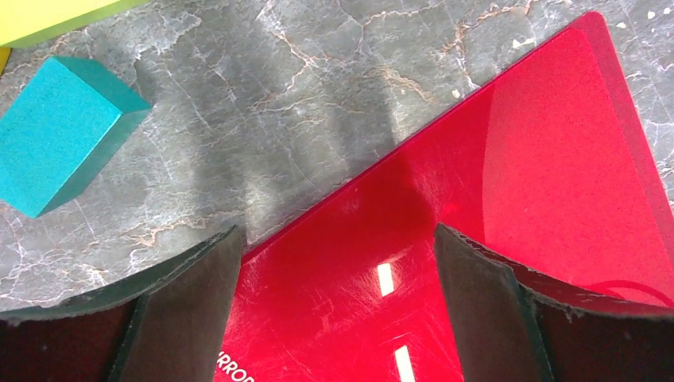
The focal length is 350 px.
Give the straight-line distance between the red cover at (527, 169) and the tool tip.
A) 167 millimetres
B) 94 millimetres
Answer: B
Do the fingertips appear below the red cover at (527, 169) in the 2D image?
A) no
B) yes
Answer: B
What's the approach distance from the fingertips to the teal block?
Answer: 7 millimetres
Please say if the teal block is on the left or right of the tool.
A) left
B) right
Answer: A
